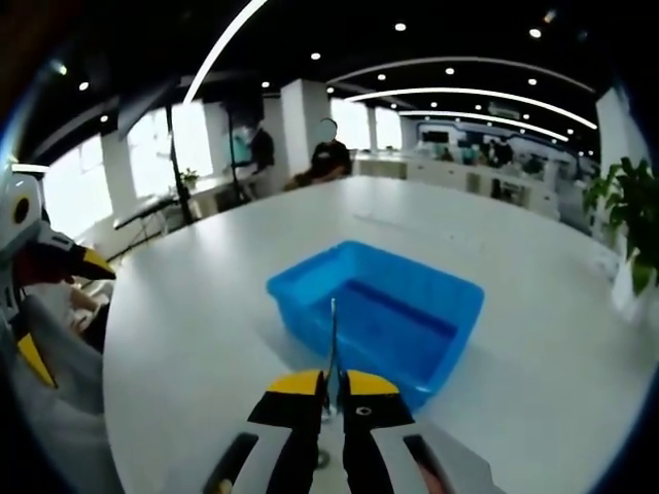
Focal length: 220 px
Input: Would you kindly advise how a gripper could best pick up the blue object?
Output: Pinch its rim and lift gently
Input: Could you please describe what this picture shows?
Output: A gripper with yellow-and-black fingertips holds a thin metallic item over an open blue plastic bin on a white table, with people and bright windows in the office behind.
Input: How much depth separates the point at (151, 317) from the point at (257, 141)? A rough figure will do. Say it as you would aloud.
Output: one hundred eighty-three centimetres
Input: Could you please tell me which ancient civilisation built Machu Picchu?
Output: Machu Picchu was built by the Inca civilisation in the fifteenth century.
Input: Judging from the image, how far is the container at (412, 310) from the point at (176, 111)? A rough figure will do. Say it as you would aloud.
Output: four hundred fifty-eight centimetres
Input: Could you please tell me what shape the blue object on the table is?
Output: Roughly rectangular, with rounded corners
